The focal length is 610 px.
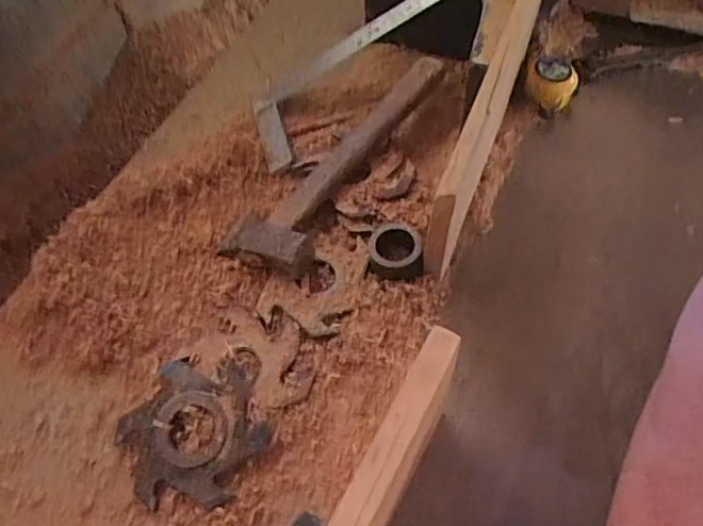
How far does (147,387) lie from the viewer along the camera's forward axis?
19.39 inches

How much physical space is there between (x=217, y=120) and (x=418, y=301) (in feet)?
0.98

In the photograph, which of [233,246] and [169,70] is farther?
[169,70]

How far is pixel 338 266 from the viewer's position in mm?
548

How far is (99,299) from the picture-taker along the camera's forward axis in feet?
1.72

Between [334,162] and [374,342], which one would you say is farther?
[334,162]

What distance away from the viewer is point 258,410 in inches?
18.59

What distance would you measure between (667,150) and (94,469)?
0.62 metres

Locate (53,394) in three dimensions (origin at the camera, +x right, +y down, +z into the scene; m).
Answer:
(-0.239, 0.105, 0.492)

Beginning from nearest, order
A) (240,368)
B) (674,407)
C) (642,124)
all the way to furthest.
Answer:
(674,407) < (240,368) < (642,124)

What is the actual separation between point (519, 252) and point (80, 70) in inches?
42.06

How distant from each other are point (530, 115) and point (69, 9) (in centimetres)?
101.1

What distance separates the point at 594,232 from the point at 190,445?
0.42m

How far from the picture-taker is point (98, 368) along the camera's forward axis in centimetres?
50.2

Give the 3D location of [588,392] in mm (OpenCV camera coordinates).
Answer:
(193, 105, 495)

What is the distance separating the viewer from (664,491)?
0.32 metres

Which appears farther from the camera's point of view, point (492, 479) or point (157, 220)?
point (157, 220)

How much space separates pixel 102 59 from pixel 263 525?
1161 mm

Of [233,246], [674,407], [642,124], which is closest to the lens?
[674,407]

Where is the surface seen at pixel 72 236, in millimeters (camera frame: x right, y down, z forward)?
(-246, -23, 539)

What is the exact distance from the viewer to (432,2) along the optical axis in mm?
613

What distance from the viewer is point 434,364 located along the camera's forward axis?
1.215ft

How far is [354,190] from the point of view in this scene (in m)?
0.58
